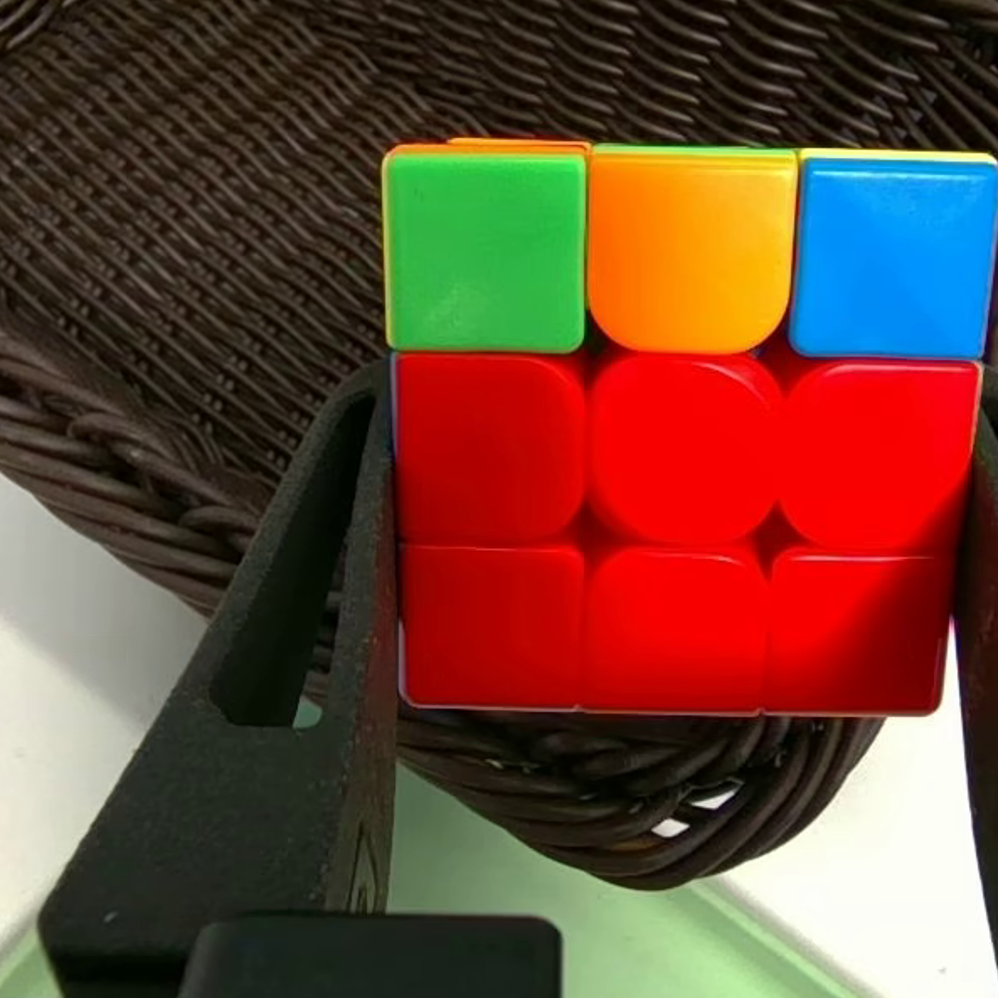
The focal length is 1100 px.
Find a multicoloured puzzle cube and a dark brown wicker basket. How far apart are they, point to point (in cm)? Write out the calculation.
Multicoloured puzzle cube: at (687, 315), depth ~ 11.1 cm
Dark brown wicker basket: at (7, 71), depth ~ 28.8 cm
Difference across the image ~ 18.2 cm
Depth difference = 28.8 - 11.1 = 17.7 cm
Total distance = sqrt(difference across the image**2 + depth difference**2) = sqrt(18.2**2 + 17.7**2) = 25.4 cm
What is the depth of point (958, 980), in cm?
23.2
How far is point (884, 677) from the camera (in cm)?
12.0
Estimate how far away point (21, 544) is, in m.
0.25
